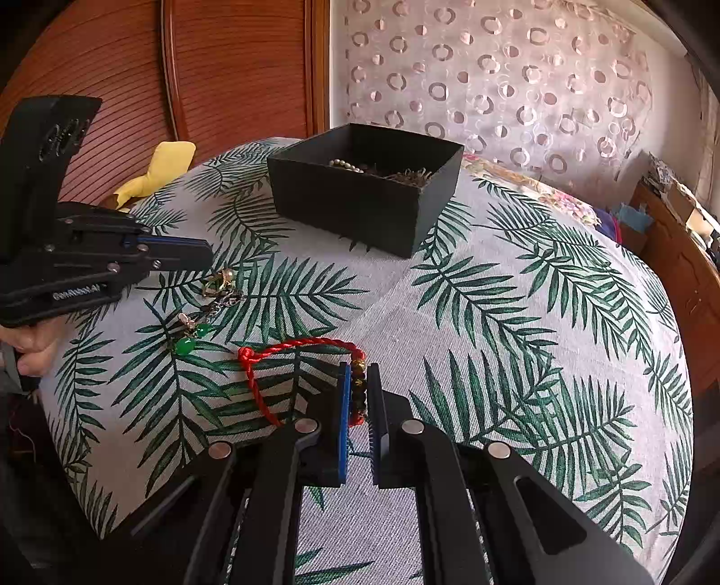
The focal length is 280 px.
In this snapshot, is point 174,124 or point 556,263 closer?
point 556,263

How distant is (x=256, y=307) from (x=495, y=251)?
0.182m

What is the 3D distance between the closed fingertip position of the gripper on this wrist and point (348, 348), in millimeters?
20

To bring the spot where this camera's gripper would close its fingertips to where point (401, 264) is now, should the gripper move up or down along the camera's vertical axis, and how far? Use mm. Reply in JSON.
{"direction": "up", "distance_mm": 63}

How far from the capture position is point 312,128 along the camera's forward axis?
1.211 m

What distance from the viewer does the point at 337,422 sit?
83 millimetres

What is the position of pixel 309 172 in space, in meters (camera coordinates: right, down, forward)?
(-0.035, -0.093, 0.178)

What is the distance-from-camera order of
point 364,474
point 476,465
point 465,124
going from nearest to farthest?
point 476,465
point 364,474
point 465,124

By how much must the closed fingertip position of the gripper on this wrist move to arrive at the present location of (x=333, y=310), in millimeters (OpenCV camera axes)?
(-16, -32, 33)

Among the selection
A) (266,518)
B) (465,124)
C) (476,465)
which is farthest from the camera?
(465,124)

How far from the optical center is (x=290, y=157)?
207mm

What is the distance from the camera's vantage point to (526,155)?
148.3cm

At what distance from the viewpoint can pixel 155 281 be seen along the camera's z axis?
179mm

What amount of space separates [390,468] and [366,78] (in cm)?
235.1

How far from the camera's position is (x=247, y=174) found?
302mm

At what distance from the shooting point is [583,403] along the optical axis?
11.6 cm

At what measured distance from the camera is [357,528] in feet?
0.284

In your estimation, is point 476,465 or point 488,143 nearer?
point 476,465

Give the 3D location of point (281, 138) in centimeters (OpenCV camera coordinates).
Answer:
(-13.5, -28.8, 40.8)

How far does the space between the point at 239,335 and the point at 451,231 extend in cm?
17.9

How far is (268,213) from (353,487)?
224 mm

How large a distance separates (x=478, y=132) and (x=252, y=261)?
2028mm

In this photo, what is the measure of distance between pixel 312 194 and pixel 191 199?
18.8cm

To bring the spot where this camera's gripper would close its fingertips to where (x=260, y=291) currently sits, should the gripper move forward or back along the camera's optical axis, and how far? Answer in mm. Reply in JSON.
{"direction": "forward", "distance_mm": 42}

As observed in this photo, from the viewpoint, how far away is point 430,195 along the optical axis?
0.564ft

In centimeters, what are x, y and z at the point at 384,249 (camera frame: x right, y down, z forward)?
(1.8, -3.8, 19.5)

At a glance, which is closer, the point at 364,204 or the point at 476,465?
the point at 476,465
